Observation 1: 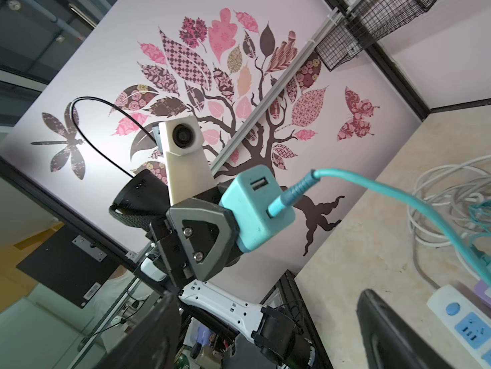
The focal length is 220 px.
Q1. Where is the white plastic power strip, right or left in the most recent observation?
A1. right

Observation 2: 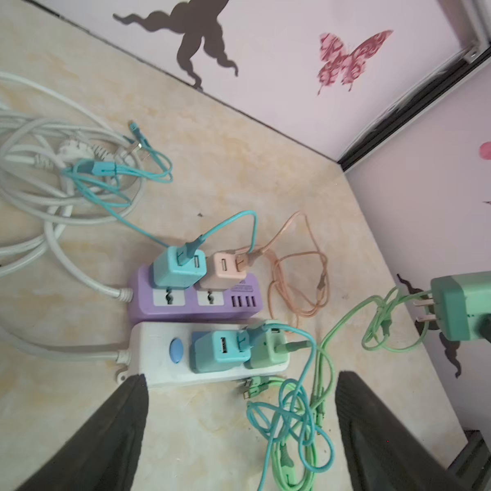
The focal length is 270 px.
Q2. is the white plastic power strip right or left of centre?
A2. left

